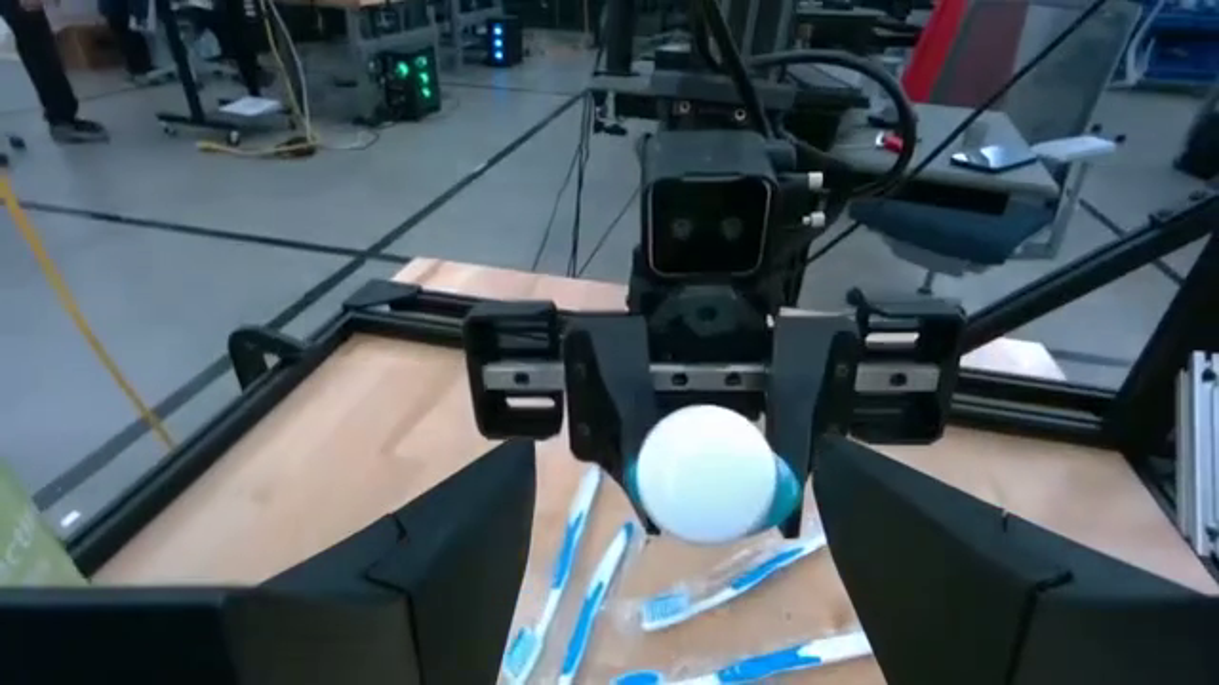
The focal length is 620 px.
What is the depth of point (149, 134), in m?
3.905
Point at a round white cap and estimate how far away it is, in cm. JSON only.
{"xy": [705, 469], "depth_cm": 10.1}
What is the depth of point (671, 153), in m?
0.225
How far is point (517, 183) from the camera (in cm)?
344.8
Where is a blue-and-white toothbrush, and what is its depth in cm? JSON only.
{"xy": [602, 577], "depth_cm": 39.5}
